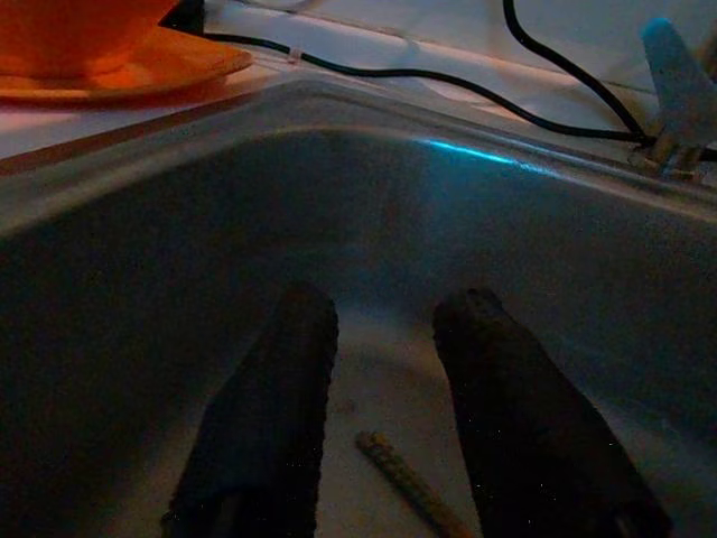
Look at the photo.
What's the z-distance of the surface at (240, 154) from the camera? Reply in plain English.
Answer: Its depth is about 240 mm.
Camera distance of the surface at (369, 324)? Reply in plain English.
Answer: 343 mm.
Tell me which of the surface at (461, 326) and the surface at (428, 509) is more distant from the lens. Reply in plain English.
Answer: Probably the surface at (428, 509).
